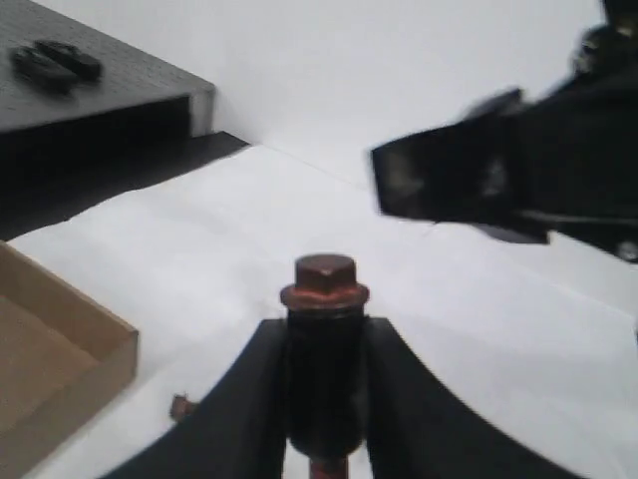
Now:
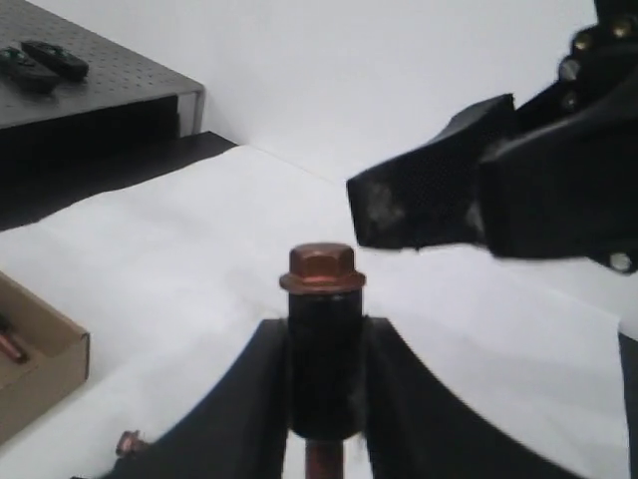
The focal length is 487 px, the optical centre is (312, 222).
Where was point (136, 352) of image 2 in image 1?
[177, 348]
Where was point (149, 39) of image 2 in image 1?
[159, 39]
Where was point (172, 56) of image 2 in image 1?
[183, 56]
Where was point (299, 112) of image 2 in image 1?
[312, 111]
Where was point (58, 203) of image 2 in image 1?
[83, 202]
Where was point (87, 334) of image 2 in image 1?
[136, 331]
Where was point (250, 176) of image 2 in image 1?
[265, 175]
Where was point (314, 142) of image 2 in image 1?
[327, 141]
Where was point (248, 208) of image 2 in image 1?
[267, 206]
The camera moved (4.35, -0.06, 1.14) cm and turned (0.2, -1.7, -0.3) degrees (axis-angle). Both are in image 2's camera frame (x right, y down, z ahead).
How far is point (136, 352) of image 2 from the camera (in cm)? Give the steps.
Same point in image 1: (177, 348)
Lens distortion: small
With the camera's turn undone = (177, 348) rotated by (-0.2, 1.7, 0.3) degrees = (192, 348)
Parallax in x = 192 − 136 = 56 px
Pixels from centre = 192 − 312 = -120 px
Depth = (focal length × move right − pixels from centre × move ahead) ÷ parallax = (487 × 4.35 − (-120) × 1.14) ÷ 56 = (2118.45 − (-136.8)) ÷ 56 = 2255.25 ÷ 56 = 40.3 cm
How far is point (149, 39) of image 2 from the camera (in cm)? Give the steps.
Same point in image 1: (159, 39)
Lens distortion: small
With the camera's turn undone = (159, 39) rotated by (-0.2, 1.7, 0.3) degrees = (176, 42)
Parallax in x = 176 − 149 = 27 px
Pixels from centre = 176 − 312 = -136 px
Depth = (focal length × move right − pixels from centre × move ahead) ÷ parallax = (487 × 4.35 − (-136) × 1.14) ÷ 27 = (2118.45 − (-155.04)) ÷ 27 = 2273.49 ÷ 27 = 84.2 cm
